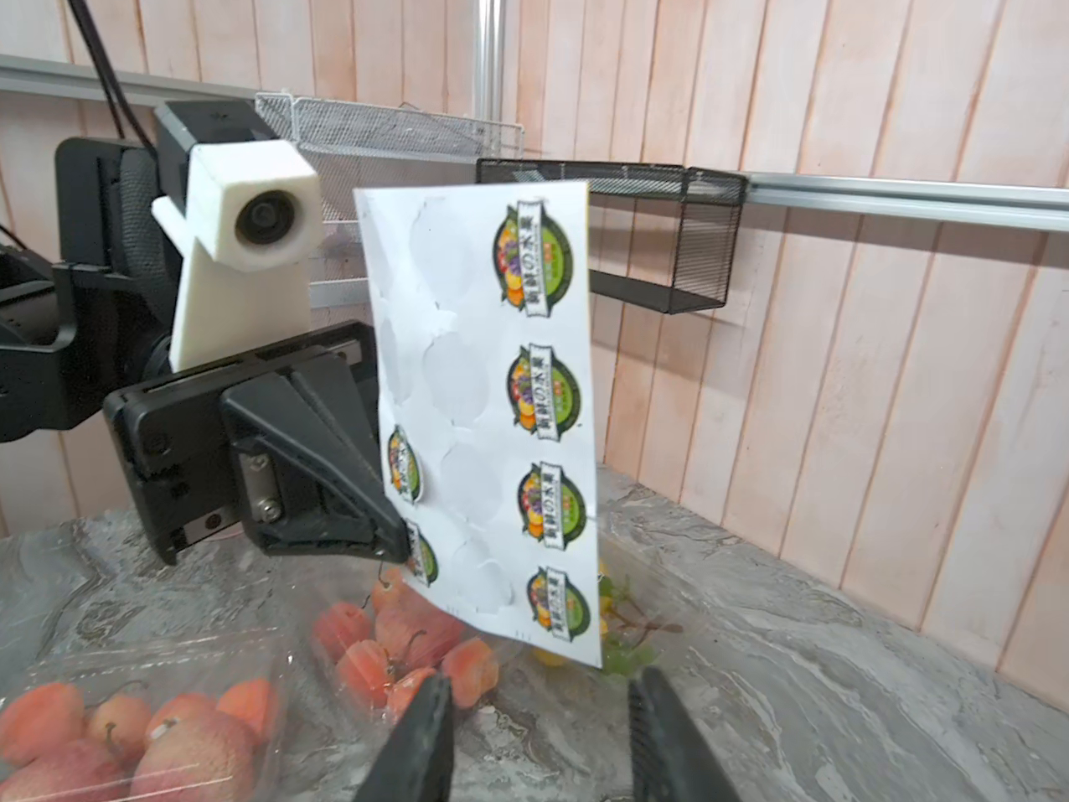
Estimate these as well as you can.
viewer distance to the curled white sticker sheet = 13.5 cm
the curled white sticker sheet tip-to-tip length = 11.9 cm
